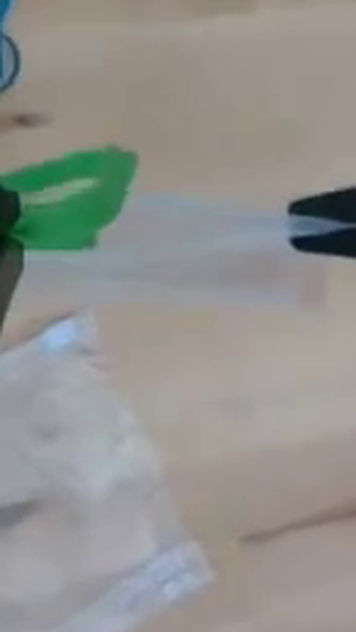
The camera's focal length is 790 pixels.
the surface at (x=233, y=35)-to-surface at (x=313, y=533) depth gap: 7 centimeters
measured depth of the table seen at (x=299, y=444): 43 centimeters
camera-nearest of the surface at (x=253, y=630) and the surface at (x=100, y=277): The surface at (x=100, y=277)
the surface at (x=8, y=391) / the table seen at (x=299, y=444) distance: 15 centimeters
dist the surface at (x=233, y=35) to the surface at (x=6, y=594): 29 centimeters
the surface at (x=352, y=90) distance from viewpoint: 40 centimeters
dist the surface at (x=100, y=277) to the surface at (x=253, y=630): 20 centimeters
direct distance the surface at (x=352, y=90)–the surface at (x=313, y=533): 23 centimeters
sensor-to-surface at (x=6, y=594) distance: 40 centimeters
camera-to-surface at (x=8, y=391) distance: 38 centimeters
